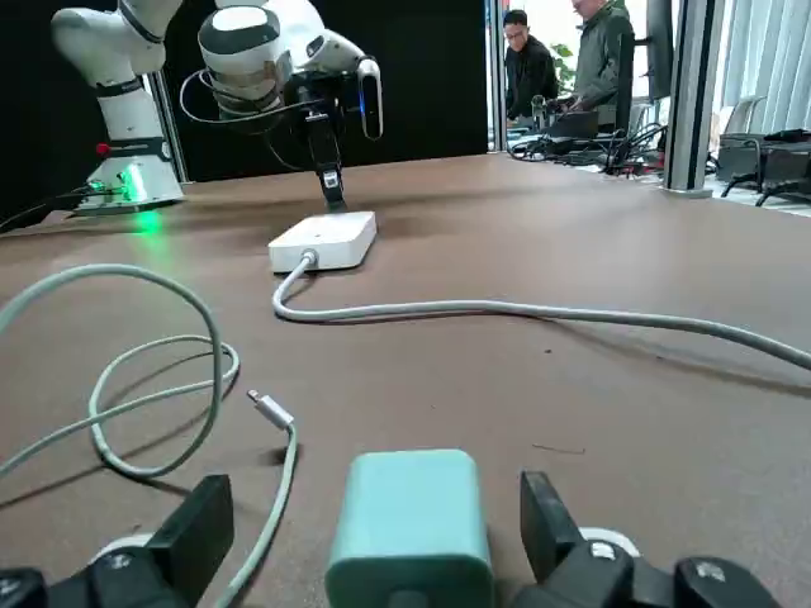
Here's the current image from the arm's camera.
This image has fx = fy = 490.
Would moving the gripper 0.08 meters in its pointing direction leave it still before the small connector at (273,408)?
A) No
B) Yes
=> A)
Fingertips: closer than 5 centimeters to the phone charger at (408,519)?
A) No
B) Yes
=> B)
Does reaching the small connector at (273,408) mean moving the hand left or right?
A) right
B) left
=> B)
